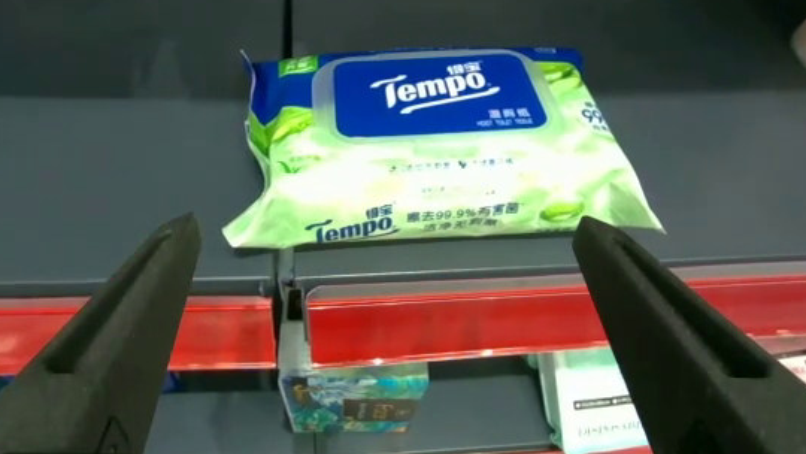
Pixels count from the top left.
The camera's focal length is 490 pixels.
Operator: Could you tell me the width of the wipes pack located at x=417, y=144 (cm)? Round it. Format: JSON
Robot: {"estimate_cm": 10}
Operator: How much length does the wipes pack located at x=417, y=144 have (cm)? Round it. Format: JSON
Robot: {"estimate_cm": 17}
